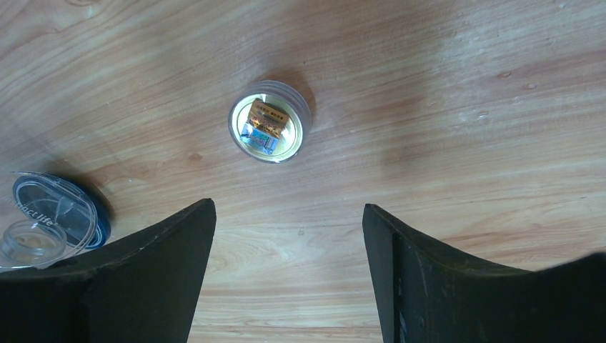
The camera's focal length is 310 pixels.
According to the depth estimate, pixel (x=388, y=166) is 16cm from the camera.
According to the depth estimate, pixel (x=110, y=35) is 15cm from the camera.
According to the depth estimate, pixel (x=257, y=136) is 15cm from the camera.
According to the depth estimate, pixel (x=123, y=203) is 23cm from the camera.
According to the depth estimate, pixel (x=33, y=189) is 22cm from the camera.
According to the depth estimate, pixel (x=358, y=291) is 23cm from the camera.
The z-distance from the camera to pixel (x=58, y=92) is 18cm.
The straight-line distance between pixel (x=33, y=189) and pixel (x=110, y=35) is 14cm.
